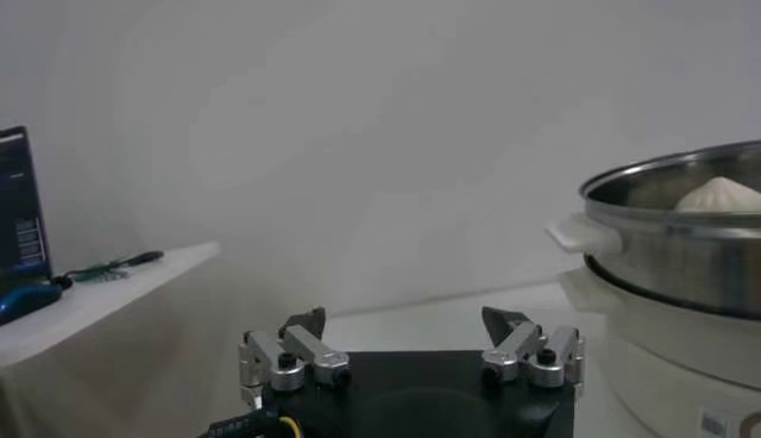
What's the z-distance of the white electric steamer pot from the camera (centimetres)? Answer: Approx. 28.6 centimeters
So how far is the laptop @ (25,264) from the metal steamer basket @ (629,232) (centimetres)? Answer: Approx. 82.8 centimeters
